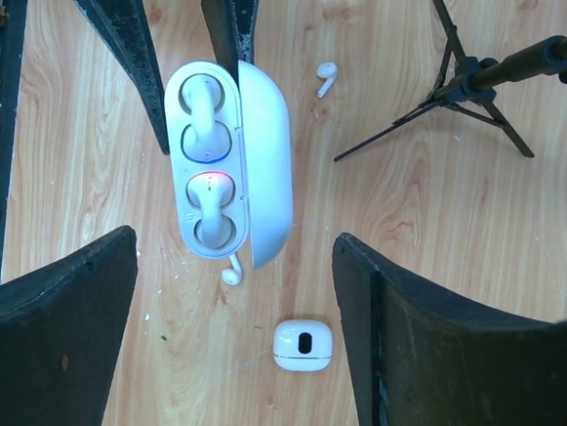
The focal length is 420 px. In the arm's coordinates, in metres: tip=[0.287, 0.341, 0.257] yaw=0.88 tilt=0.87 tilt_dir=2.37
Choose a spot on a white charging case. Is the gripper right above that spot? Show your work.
White charging case: at (253, 113)
Spot straight below the gripper: (233, 239)
Gap right in the picture ≈ 0.004 m
Gap up in the picture ≈ 0.039 m
Picture right, in the arm's axes = (cos(yaw), sin(yaw)) = (cos(0.88), sin(0.88)) = (0.637, 0.771)
Picture up, in the arm's axes = (-sin(yaw), cos(yaw)) = (-0.771, 0.637)
Move = gap right × picture right + gap up × picture up = 0.004 × (0.637, 0.771) + 0.039 × (-0.771, 0.637) = (-0.028, 0.028) m
New position = tip + move = (0.287, 0.341) + (-0.028, 0.028) = (0.259, 0.369) m
Distance to move = √((-0.028)² + 0.028²) = 0.040 m
Lined up (within 0.02 m)? 0.040 ≥ 0.02, so no
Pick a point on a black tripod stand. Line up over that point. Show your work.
Black tripod stand: at (563, 57)
Spot straight below the gripper: (233, 239)
Gap right in the picture ≈ 0.188 m
Gap up in the picture ≈ 0.091 m
Picture right, in the arm's axes = (cos(yaw), sin(yaw)) = (cos(0.88), sin(0.88)) = (0.637, 0.771)
Picture up, in the arm's axes = (-sin(yaw), cos(yaw)) = (-0.771, 0.637)
Move = gap right × picture right + gap up × picture up = 0.188 × (0.637, 0.771) + 0.091 × (-0.771, 0.637) = (0.050, 0.203) m
New position = tip + move = (0.287, 0.341) + (0.050, 0.203) = (0.337, 0.544) m
Distance to move = √(0.050² + 0.203²) = 0.209 m
Lined up before the move (within 0.02 m)? 0.209 ≥ 0.02, so no
